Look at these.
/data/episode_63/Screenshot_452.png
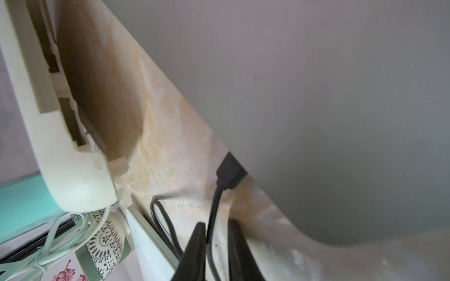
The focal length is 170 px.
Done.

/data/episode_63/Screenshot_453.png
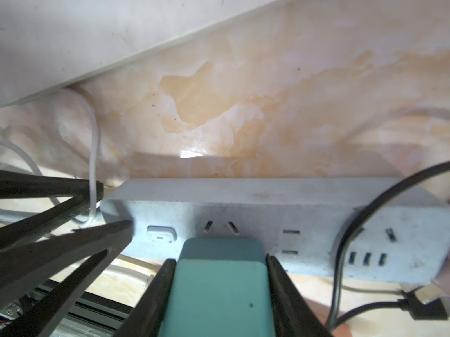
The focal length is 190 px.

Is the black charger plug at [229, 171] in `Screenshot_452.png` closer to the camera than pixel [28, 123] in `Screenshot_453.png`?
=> yep
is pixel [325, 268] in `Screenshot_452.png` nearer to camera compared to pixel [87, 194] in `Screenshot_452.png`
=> yep
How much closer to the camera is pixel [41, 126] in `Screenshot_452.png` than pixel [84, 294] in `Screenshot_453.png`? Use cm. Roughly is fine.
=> 13
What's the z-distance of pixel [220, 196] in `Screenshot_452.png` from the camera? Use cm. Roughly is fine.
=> 9
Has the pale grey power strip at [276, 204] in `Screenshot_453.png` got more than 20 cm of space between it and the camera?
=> nope
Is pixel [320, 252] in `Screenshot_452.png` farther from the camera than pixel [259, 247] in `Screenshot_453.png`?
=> nope
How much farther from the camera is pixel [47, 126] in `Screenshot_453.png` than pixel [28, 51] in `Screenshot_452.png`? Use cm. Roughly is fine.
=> 4
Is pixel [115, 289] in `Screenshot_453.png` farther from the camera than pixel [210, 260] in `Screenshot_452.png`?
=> yep
